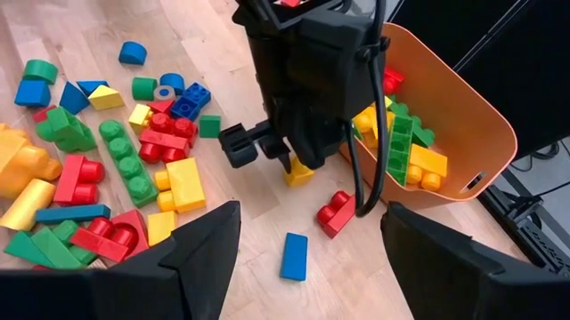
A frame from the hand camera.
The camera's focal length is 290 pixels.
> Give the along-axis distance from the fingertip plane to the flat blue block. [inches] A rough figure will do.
8 inches ahead.
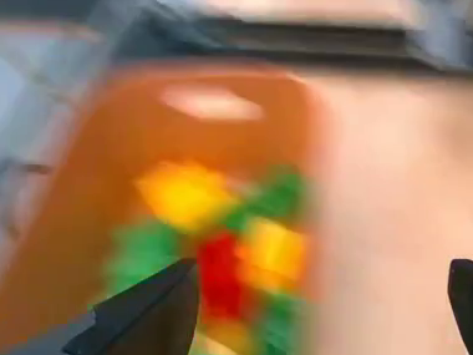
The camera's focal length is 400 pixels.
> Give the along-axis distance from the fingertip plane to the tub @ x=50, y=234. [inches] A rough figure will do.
6 inches ahead.
